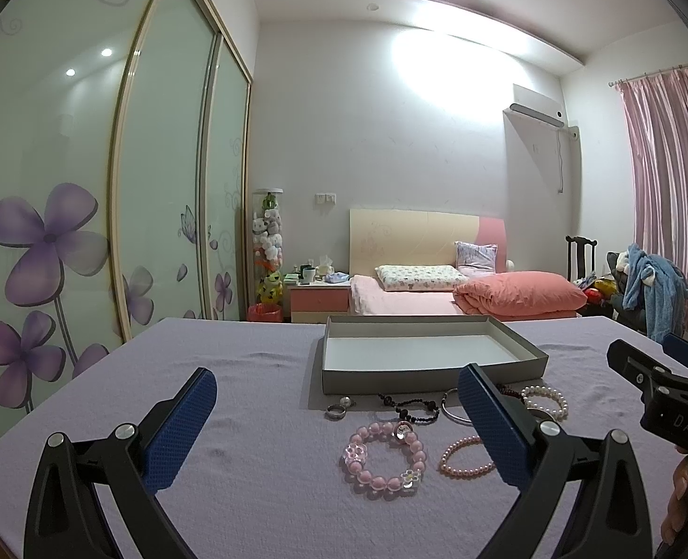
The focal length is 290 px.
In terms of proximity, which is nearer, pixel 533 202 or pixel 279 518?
pixel 279 518

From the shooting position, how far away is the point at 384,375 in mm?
325

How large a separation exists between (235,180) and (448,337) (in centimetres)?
202.3

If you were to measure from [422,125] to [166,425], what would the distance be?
8.881 ft

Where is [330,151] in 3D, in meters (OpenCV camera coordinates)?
(-0.106, -1.071, 2.265)

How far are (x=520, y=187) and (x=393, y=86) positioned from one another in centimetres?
154.7

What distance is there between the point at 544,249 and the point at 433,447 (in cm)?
307.4

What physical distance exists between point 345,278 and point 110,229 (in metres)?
1.73

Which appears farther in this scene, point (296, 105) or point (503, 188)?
point (503, 188)

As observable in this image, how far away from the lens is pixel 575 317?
1.25 m

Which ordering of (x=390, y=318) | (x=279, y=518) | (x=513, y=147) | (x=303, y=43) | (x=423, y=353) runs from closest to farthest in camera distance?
(x=279, y=518)
(x=423, y=353)
(x=390, y=318)
(x=303, y=43)
(x=513, y=147)

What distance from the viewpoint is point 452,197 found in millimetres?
2379

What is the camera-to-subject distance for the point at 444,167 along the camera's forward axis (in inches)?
91.66

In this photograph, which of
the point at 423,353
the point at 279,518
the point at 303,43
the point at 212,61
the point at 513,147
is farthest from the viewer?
the point at 513,147

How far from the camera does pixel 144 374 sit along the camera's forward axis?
0.33 m

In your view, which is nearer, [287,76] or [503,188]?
[287,76]

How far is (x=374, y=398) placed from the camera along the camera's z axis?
0.33 metres

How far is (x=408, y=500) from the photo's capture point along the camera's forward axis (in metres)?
0.17

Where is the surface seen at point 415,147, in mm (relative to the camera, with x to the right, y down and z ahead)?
(624, -1148, 2287)

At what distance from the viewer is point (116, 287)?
2.349 feet

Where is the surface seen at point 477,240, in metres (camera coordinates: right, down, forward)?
(1.188, -0.350, 2.375)

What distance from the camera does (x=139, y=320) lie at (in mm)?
908

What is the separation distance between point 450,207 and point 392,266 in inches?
30.16
